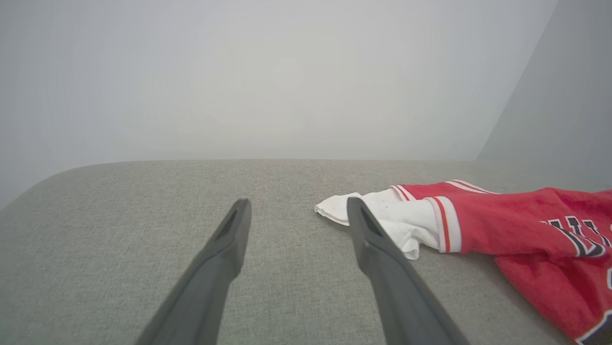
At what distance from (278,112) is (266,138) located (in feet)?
0.231

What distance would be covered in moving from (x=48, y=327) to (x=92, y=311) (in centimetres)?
3.0

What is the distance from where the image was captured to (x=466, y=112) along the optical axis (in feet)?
2.073

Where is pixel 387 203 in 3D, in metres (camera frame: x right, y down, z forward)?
(0.090, 0.035, 0.270)

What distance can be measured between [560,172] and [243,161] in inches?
23.52

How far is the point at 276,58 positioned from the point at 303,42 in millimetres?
62

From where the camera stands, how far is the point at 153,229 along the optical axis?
24.6 cm

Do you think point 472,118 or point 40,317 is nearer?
point 40,317

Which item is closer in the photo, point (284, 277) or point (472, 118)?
point (284, 277)

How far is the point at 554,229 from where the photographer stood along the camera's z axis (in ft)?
0.686

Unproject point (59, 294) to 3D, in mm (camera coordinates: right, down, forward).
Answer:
(-202, 100, 185)

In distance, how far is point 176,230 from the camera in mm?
247

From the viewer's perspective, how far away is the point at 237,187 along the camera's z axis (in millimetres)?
315

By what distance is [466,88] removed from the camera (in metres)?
0.591

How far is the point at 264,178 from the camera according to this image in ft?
1.107

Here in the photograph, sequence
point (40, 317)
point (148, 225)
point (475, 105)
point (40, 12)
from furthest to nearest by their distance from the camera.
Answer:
1. point (475, 105)
2. point (40, 12)
3. point (148, 225)
4. point (40, 317)

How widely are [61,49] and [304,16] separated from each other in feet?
1.444

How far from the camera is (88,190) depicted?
0.981ft

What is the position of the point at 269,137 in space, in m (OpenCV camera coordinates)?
(-0.086, -0.082, 0.565)

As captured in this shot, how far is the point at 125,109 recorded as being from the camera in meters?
0.470

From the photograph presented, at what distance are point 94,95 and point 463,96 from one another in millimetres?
824

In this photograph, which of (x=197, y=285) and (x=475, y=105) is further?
(x=475, y=105)

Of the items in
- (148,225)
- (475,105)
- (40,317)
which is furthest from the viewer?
(475,105)
